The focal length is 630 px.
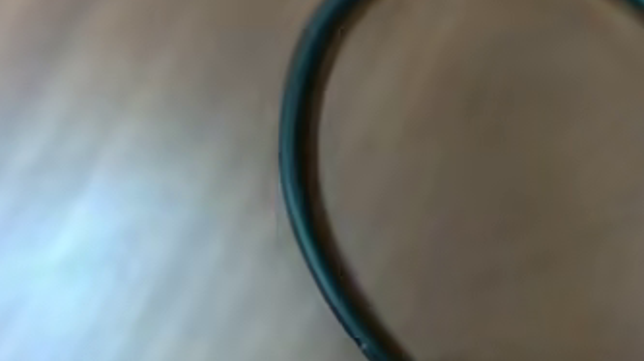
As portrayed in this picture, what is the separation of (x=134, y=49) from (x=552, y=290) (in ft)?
0.28

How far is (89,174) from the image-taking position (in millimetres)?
117

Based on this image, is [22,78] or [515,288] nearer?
[515,288]

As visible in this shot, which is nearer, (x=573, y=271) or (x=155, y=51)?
(x=573, y=271)

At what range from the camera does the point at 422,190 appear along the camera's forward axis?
0.11 m

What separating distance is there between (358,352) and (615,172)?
0.173 feet

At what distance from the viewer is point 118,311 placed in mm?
111

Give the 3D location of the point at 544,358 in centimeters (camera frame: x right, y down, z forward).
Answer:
(3.6, 2.9, 9.7)

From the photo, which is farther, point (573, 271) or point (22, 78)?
point (22, 78)

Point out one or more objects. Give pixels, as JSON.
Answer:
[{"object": "thicker black cord", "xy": [296, 134]}]

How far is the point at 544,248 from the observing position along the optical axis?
0.10 m

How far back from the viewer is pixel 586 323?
0.10 meters

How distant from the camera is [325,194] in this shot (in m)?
0.11

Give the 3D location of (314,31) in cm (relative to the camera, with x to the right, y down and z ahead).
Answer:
(-0.1, -2.6, 11.0)

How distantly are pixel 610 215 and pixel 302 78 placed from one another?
0.06 metres

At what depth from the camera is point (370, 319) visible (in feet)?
0.34

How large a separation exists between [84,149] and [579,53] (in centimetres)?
8.9

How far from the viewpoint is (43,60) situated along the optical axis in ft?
0.40
